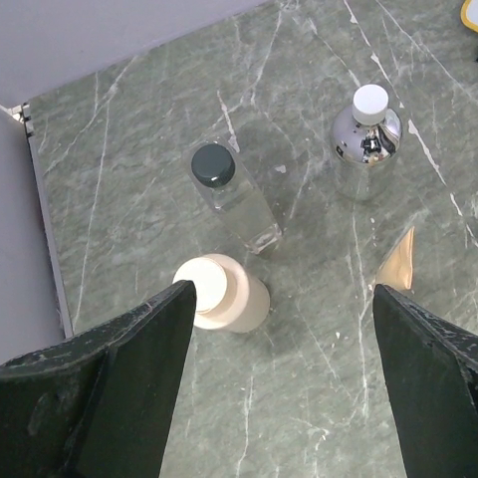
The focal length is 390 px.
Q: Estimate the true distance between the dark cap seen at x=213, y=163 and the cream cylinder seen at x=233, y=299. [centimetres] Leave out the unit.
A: 11.9
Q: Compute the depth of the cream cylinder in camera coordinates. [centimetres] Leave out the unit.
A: 34.7
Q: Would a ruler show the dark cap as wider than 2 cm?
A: yes
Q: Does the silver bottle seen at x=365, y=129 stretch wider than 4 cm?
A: yes
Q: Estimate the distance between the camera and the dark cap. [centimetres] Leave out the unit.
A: 32.4
